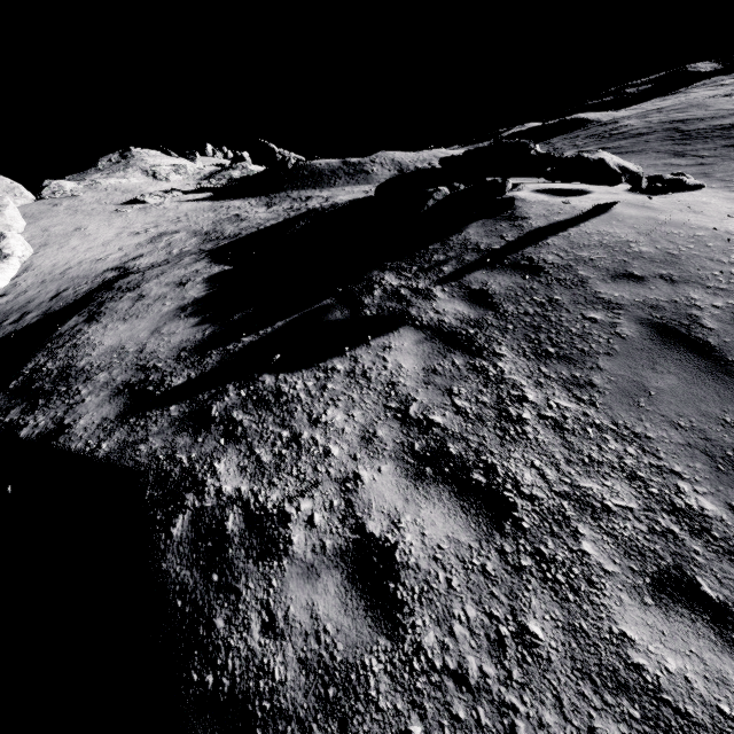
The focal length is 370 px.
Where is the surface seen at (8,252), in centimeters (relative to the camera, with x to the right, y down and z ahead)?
(-2072, -660, 2122)

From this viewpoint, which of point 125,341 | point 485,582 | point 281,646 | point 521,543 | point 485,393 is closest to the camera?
point 281,646

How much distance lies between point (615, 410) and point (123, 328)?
8335mm

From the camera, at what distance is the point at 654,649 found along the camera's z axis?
2.16 meters

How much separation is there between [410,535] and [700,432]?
9.17ft

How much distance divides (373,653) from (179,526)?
173 cm

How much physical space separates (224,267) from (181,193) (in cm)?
3713

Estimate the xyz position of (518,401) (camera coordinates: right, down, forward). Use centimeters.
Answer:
(157, 36, 380)

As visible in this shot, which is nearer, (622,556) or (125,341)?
(622,556)

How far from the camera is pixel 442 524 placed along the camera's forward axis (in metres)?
2.81

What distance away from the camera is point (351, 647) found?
225 cm

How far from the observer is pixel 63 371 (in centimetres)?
611

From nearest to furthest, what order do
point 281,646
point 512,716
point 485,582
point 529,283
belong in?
point 512,716 < point 281,646 < point 485,582 < point 529,283

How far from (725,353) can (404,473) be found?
3.66 meters

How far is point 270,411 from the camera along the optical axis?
3.85 meters

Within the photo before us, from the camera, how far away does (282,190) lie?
113 feet

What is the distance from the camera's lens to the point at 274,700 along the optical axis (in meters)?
2.10

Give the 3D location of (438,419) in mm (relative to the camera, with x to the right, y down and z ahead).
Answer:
(715, 520, 3660)

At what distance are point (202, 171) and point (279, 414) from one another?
2295 inches

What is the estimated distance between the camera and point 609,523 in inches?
109

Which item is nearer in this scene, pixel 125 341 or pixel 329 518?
pixel 329 518

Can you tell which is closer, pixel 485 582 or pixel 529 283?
pixel 485 582

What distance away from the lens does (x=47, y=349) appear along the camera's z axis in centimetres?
718
